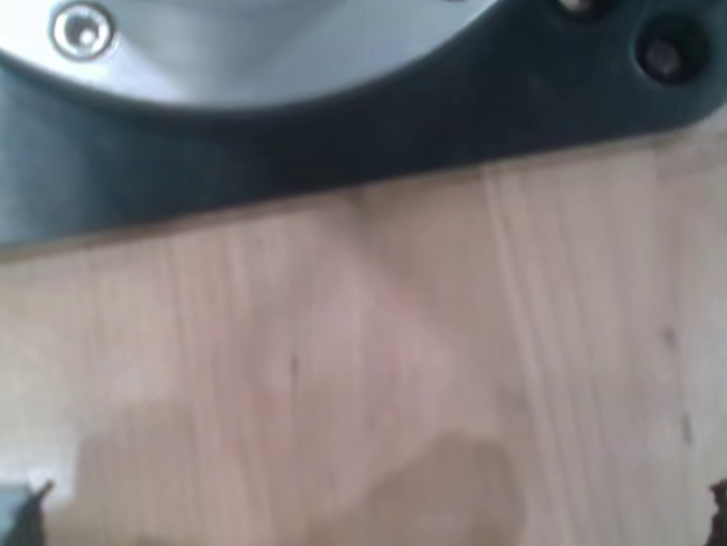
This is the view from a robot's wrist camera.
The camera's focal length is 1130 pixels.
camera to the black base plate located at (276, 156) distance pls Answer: roughly 7.2 inches
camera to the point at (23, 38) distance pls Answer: roughly 6.7 inches
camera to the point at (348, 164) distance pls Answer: roughly 7.2 inches
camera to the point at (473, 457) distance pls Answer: roughly 7.3 inches
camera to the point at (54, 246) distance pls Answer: roughly 7.2 inches
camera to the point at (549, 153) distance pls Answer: roughly 7.4 inches
